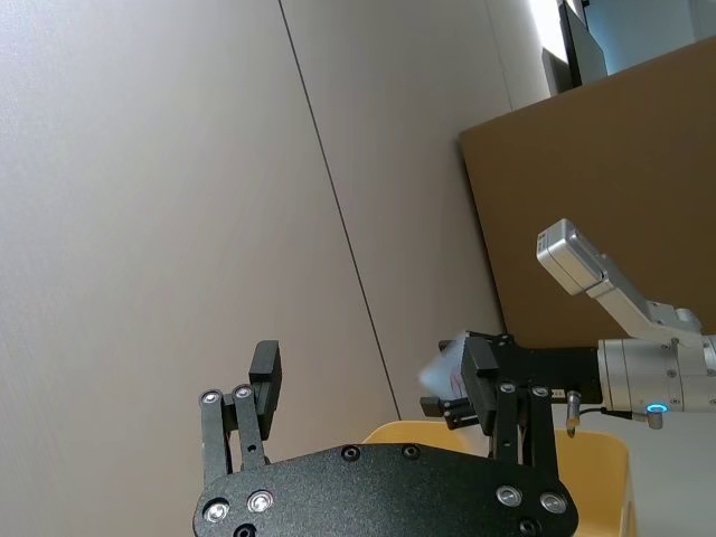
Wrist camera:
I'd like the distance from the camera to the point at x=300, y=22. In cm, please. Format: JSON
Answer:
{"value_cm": 59.3}
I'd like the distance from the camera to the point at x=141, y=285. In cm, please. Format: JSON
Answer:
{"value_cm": 37.2}
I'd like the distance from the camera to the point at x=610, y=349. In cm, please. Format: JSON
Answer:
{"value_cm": 35.3}
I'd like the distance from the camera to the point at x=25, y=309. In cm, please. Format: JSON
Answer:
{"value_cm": 30.4}
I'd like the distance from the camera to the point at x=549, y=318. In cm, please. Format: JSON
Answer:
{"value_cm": 93.1}
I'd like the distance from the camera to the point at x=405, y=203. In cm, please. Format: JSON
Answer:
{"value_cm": 74.2}
